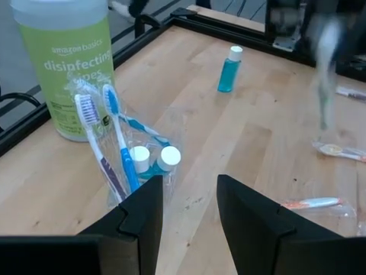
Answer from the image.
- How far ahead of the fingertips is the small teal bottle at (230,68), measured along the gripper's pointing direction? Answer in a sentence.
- The axial distance from the jaws to the small teal bottle at (230,68) is 39.3 centimeters.
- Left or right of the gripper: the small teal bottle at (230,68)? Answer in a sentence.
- The side of the gripper that the small teal bottle at (230,68) is on is the right.
